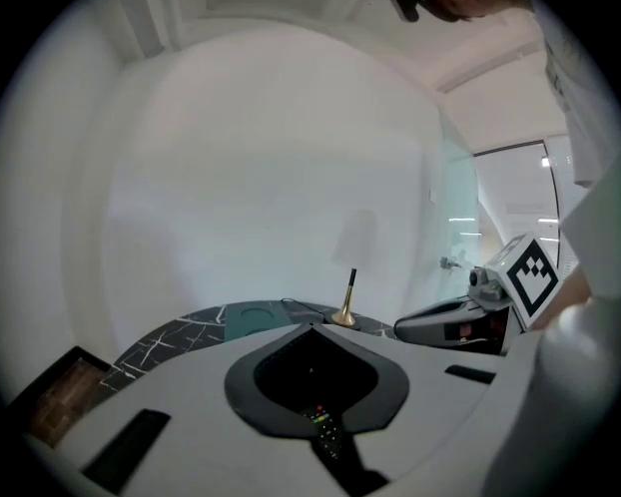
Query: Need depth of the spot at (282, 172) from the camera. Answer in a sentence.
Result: The spot at (282, 172) sits 0.563 meters from the camera.
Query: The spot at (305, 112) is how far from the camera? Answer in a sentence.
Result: Seen from the camera, the spot at (305, 112) lies at a depth of 0.552 meters.
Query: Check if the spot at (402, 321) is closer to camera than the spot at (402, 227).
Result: Yes
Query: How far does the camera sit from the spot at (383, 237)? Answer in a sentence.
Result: The camera's distance to the spot at (383, 237) comes out to 0.748 meters.
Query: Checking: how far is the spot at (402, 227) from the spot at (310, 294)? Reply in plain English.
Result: Straight-line distance, the spot at (402, 227) to the spot at (310, 294): 0.641 meters.
